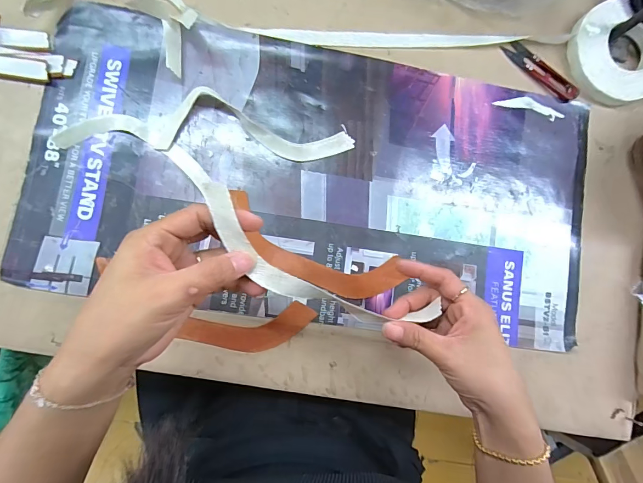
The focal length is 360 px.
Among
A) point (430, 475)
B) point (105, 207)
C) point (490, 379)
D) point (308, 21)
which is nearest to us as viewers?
point (490, 379)

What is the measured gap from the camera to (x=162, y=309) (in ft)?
0.671

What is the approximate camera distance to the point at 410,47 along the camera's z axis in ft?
1.320

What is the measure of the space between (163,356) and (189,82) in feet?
0.904

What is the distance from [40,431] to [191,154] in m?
0.254

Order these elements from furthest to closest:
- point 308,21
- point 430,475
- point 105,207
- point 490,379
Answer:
point 430,475 > point 308,21 > point 105,207 > point 490,379

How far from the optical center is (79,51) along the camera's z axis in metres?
0.360

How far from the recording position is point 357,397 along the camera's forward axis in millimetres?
362

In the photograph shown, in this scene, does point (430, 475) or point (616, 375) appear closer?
point (616, 375)

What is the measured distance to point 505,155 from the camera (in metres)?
0.401

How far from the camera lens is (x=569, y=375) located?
1.285 ft

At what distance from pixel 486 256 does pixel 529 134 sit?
0.494 feet

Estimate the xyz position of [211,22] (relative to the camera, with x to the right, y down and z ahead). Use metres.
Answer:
(-0.114, -0.227, 0.374)

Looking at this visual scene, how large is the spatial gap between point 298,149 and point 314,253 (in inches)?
4.30

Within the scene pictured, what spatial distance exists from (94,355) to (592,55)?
55.0cm

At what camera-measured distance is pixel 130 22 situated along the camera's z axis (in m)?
0.365

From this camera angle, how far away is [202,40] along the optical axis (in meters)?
0.373

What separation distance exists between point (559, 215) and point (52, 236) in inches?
20.87

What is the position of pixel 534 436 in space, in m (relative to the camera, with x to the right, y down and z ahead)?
(0.158, 0.144, 0.261)

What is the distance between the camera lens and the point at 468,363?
26.6cm

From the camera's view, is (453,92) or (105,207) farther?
(453,92)

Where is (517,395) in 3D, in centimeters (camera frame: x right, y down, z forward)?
(14.5, 11.4, 26.1)

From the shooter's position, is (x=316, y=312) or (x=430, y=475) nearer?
(x=316, y=312)
